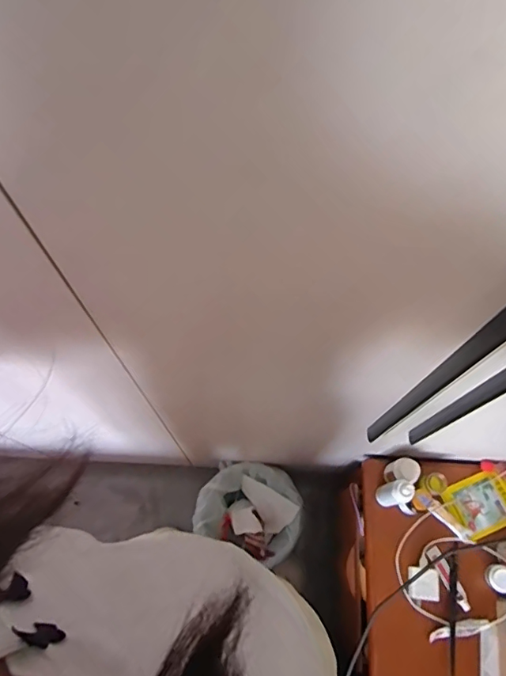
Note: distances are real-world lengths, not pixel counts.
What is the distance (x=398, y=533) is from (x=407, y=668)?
236 mm

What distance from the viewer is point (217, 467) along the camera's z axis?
1.337 meters

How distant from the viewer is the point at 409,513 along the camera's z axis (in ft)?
3.328

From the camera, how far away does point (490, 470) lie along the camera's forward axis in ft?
3.503

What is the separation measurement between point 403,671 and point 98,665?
904 mm

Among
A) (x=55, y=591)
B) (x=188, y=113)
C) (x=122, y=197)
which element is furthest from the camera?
(x=122, y=197)

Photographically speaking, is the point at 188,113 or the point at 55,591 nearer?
the point at 55,591

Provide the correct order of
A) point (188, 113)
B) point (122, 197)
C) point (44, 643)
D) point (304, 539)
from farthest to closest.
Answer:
point (304, 539)
point (122, 197)
point (188, 113)
point (44, 643)

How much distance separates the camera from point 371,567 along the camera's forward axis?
1034mm

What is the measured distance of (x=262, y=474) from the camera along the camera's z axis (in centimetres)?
129.1

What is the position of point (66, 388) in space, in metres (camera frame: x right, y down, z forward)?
(-0.303, 0.082, 0.812)

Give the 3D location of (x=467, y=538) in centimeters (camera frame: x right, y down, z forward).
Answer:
(43.5, 40.6, 101.1)

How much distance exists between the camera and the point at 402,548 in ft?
3.306

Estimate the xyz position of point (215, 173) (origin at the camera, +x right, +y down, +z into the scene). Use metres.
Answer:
(-0.028, -0.124, 0.378)

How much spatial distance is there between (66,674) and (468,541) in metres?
0.966

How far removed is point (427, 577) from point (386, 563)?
84mm

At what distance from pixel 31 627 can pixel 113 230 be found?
275 millimetres

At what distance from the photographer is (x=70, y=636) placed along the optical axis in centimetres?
25.7

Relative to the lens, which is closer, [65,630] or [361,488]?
[65,630]

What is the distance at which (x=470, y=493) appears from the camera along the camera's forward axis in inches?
41.52

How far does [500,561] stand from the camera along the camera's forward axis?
976 mm

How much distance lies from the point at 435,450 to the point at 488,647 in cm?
36.0

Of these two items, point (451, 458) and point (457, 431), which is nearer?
point (457, 431)
